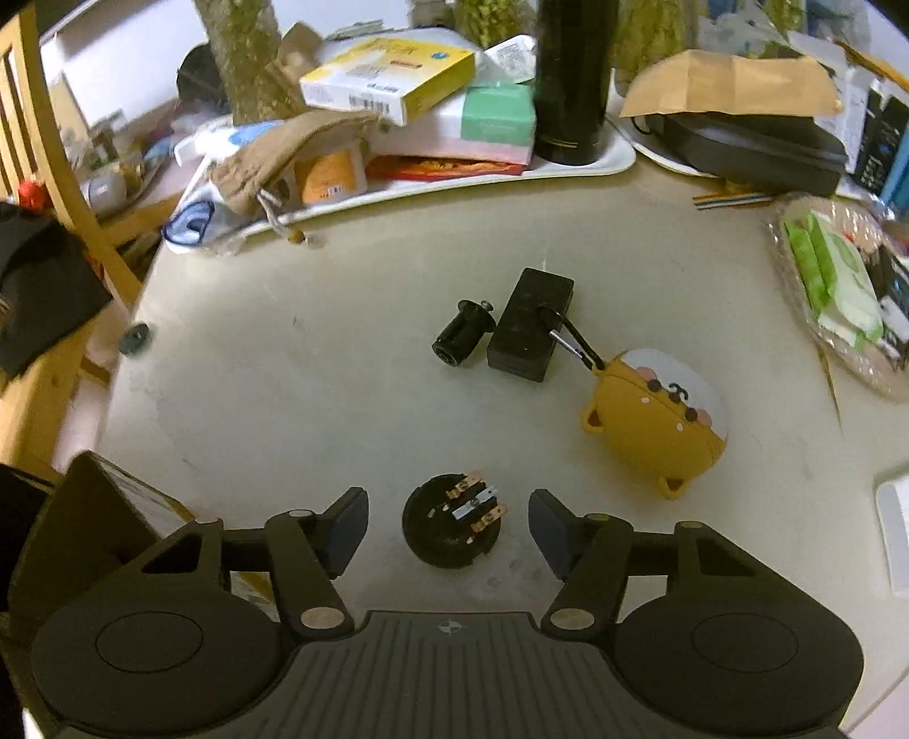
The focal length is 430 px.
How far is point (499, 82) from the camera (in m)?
0.30
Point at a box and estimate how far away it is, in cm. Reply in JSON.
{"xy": [396, 78], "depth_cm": 25.1}
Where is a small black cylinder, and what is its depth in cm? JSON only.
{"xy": [462, 335], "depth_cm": 22.6}
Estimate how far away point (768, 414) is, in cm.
20.3
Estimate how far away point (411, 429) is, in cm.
21.7
